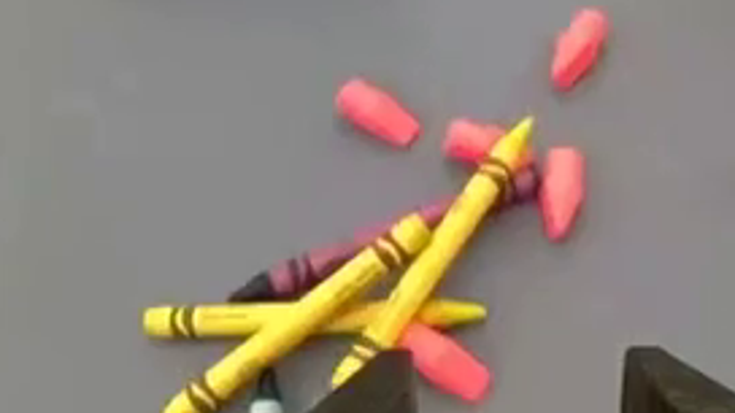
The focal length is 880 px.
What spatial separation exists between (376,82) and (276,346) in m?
0.095

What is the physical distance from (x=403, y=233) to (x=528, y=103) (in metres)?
0.066

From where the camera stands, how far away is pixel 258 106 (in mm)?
282

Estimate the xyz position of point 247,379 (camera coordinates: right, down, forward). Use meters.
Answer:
(-0.030, 0.045, 0.227)

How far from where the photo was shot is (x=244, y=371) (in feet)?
0.740

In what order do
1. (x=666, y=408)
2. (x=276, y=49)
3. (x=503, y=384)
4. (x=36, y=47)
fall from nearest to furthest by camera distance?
(x=666, y=408)
(x=503, y=384)
(x=276, y=49)
(x=36, y=47)

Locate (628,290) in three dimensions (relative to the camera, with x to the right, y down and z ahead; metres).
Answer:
(0.069, 0.022, 0.227)

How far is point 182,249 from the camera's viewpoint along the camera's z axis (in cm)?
26.0

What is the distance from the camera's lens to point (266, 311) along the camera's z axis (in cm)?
23.6

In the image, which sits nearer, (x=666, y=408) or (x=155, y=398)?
(x=666, y=408)

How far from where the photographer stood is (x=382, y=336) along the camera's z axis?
8.57 inches

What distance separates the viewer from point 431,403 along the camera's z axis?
223mm

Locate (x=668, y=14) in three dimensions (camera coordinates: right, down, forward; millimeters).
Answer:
(94, -60, 270)

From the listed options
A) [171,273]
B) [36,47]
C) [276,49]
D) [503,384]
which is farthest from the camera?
[36,47]

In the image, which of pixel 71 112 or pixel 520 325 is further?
pixel 71 112

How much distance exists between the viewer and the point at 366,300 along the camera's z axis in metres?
0.233

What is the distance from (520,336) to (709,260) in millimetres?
55

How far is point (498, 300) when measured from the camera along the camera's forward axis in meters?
0.233

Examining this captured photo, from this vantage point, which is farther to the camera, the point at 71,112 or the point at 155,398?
the point at 71,112

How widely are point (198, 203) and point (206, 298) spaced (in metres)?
0.032

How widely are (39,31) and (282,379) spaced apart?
162mm

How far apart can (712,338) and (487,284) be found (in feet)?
0.196

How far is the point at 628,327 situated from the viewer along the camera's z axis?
22.2cm
